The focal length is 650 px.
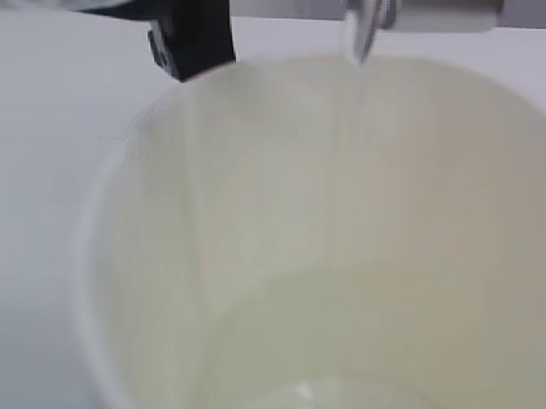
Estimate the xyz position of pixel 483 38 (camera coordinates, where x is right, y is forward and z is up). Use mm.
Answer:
(169, 512, 133)

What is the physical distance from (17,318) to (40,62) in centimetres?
29.6

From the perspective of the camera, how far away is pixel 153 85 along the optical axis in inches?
18.31

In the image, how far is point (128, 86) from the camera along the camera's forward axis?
46.8 centimetres

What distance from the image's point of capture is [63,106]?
444 millimetres

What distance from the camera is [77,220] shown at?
12.92 inches

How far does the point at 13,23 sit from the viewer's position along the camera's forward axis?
23.57 inches

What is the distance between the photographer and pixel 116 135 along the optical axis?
1.319 ft

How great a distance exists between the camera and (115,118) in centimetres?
42.4

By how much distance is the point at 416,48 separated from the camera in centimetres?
50.3

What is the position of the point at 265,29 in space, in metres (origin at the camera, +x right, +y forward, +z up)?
(-0.006, 0.559, 0.149)

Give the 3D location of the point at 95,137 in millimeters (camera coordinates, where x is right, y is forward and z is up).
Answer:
(-106, 402, 40)

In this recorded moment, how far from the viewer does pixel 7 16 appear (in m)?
0.617
